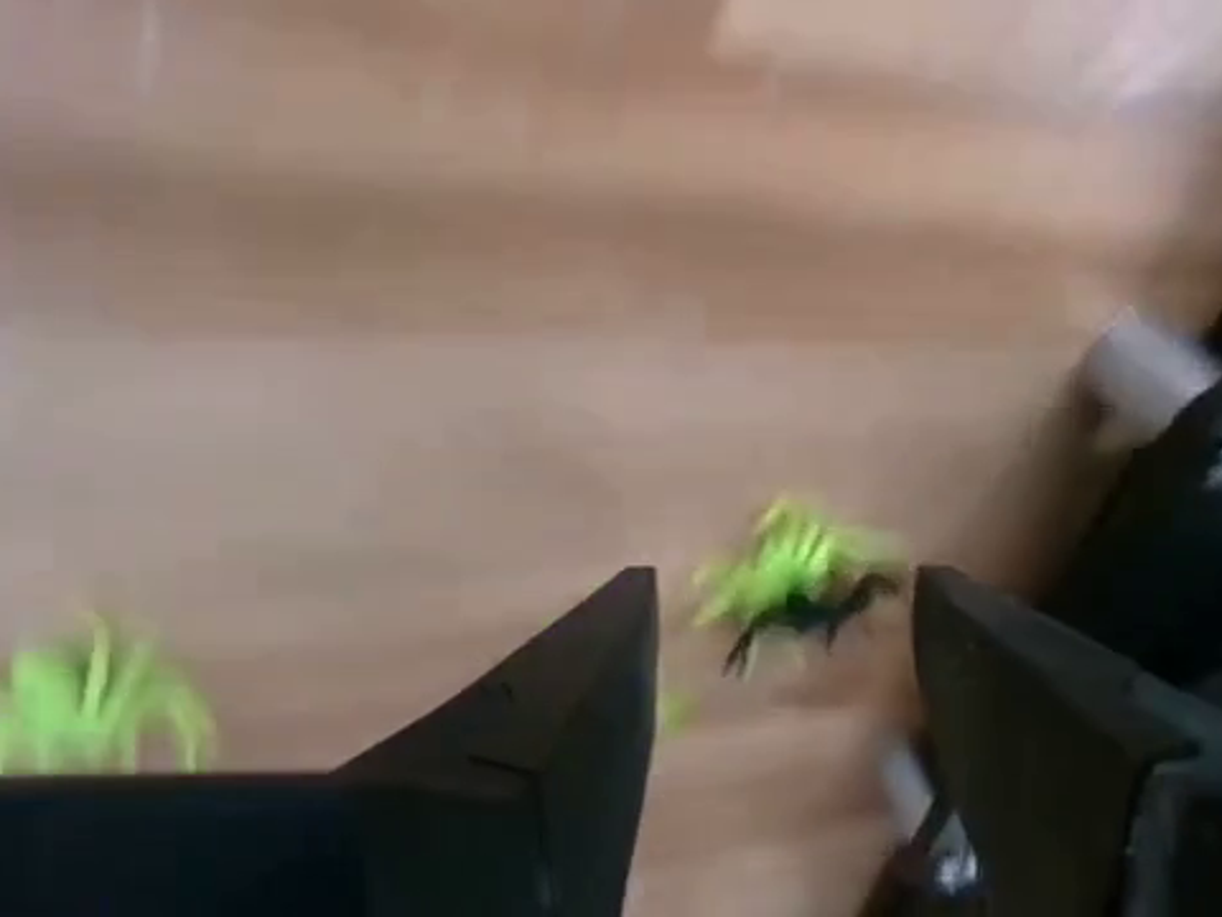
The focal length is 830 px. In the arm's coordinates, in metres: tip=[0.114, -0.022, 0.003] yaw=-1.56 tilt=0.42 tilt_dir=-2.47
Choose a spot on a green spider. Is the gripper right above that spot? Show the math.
Green spider: pixel (75, 711)
Going straight down, the gripper lands at: (762, 513)
Offset right in the image ≈ -0.093 m
Offset up in the image ≈ -0.008 m
Image right, in the arm's axes = (cos(yaw), sin(yaw)) = (cos(-1.56), sin(-1.56)) = (0.011, -1.000)
Image up, in the arm's axes = (-sin(yaw), cos(yaw)) = (1.000, 0.011)
Move = offset right * image right + offset up * image up = -0.093 * (0.011, -1.000) + (-0.008) * (1.000, 0.011) = (-0.009, 0.093) m
New position = tip + move = (0.114, -0.022) + (-0.009, 0.093) = (0.105, 0.071) m
Length of the move = sqrt((-0.009)^2 + 0.093^2) = 0.093 m
Lined up (within 0.02 m)? 0.093 >= 0.02, so no
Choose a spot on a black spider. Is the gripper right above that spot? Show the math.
Black spider: pixel (810, 615)
Going straight down, the gripper lands at: (762, 513)
Offset right in the image ≈ 0.009 m
Offset up in the image ≈ -0.024 m
Image right, in the arm's axes = (cos(yaw), sin(yaw)) = (cos(-1.56), sin(-1.56)) = (0.011, -1.000)
Image up, in the arm's axes = (-sin(yaw), cos(yaw)) = (1.000, 0.011)
Move = offset right * image right + offset up * image up = 0.009 * (0.011, -1.000) + (-0.024) * (1.000, 0.011) = (-0.024, -0.009) m
New position = tip + move = (0.114, -0.022) + (-0.024, -0.009) = (0.090, -0.031) m
Length of the move = sqrt((-0.024)^2 + (-0.009)^2) = 0.026 m
Lined up (within 0.02 m)? 0.026 >= 0.02, so no
